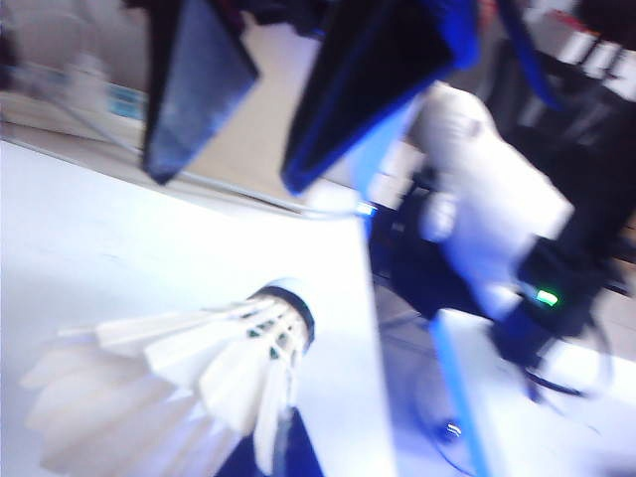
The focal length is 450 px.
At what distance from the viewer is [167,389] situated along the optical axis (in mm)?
86

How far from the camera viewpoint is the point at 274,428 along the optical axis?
0.299ft

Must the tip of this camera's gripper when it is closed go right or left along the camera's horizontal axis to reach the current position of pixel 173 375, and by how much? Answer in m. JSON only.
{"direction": "left", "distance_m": 0.020}

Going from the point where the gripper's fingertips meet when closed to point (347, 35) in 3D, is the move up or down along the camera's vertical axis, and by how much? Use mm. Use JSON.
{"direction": "up", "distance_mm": 93}

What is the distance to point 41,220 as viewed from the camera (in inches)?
13.20

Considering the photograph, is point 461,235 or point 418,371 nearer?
point 461,235

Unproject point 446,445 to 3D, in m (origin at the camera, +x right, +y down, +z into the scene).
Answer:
(0.313, 0.537, 1.180)

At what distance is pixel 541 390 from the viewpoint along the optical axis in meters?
0.479

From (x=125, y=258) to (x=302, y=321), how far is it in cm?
25.8

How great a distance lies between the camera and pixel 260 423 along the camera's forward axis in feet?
0.287

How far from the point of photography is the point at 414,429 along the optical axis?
1.180m

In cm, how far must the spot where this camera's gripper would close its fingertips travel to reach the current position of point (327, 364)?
33.6

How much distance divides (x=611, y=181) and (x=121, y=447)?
1.378 ft

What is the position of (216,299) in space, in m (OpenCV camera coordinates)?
(-0.085, 0.046, 0.346)

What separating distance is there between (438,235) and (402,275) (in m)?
0.198

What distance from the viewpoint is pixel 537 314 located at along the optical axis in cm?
46.0

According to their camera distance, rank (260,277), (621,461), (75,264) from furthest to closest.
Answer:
(621,461), (260,277), (75,264)

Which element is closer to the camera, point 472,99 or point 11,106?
point 11,106

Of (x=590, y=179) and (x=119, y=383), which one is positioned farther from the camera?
(x=590, y=179)

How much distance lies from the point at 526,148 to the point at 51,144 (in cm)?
110.2

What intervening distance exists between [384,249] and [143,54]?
827mm

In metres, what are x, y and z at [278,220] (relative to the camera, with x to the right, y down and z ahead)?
(-0.060, -0.025, 0.568)

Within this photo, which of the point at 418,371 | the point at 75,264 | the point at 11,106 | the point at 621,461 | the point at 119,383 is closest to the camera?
the point at 119,383

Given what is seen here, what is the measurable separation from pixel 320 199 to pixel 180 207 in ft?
0.847

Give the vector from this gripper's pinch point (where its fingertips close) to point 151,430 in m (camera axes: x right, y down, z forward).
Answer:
(-0.025, -0.001, -0.007)

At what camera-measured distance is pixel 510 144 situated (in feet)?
4.040

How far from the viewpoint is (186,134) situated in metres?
0.147
